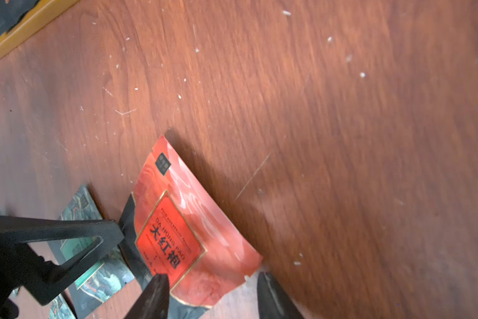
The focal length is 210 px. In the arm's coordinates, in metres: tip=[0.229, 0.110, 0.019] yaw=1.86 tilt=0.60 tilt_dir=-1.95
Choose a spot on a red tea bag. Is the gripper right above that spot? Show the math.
Red tea bag: at (184, 236)
Spot straight below the gripper: (223, 277)
Gap right in the image ≈ -0.022 m
Gap up in the image ≈ 0.015 m
Image right, in the arm's axes = (cos(yaw), sin(yaw)) = (cos(1.86), sin(1.86)) = (-0.285, 0.958)
Image up, in the arm's axes = (-sin(yaw), cos(yaw)) = (-0.958, -0.285)
Move = gap right × image right + gap up × image up = -0.022 × (-0.285, 0.958) + 0.015 × (-0.958, -0.285) = (-0.008, -0.025) m
New position = tip + move = (0.229, 0.110) + (-0.008, -0.025) = (0.221, 0.085) m
Distance to move = √((-0.008)² + (-0.025)²) = 0.026 m
Lined up (within 0.02 m)? 0.026 ≥ 0.02, so no
